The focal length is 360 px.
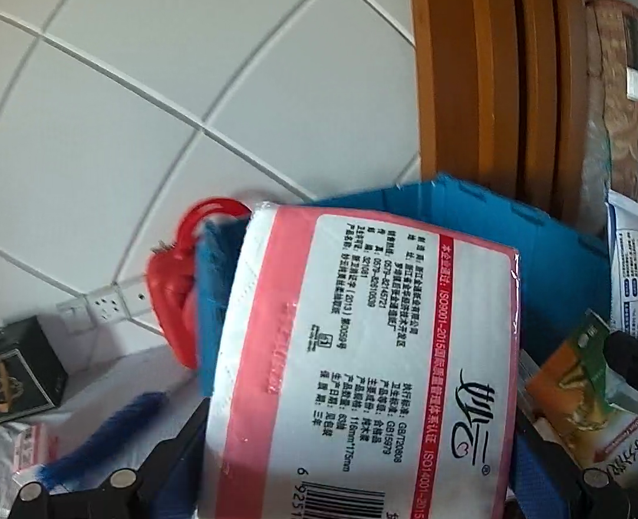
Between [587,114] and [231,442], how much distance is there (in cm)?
99.7

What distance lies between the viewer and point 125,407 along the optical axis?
0.557 m

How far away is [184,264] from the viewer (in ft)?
1.888

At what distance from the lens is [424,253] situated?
9.7 centimetres

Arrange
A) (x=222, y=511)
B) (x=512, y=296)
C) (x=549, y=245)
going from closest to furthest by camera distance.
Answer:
(x=222, y=511)
(x=512, y=296)
(x=549, y=245)

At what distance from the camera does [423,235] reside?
99mm

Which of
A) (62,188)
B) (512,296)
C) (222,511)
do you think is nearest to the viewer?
(222,511)

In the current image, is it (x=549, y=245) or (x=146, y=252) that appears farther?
(x=146, y=252)

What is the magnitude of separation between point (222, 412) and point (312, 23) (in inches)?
28.27

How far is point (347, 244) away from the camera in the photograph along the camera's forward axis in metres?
0.099

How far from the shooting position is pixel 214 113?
0.631 m

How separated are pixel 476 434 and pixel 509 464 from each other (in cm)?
1.5

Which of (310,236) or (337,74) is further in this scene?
(337,74)

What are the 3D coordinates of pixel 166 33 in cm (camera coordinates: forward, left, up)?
(55.4, 30.1, 43.9)

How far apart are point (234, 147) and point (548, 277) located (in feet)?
1.906

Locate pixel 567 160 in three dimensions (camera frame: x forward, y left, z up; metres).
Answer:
(0.692, -0.579, 0.256)

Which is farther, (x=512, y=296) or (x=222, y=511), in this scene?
(x=512, y=296)

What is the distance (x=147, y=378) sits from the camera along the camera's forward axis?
25.38 inches

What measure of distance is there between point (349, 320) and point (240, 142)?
64.1 centimetres

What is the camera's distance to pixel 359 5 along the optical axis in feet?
1.969

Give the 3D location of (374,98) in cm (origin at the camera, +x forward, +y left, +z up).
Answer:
(68.8, -10.5, 33.4)

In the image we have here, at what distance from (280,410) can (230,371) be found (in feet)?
0.054

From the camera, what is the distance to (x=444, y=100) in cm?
60.8
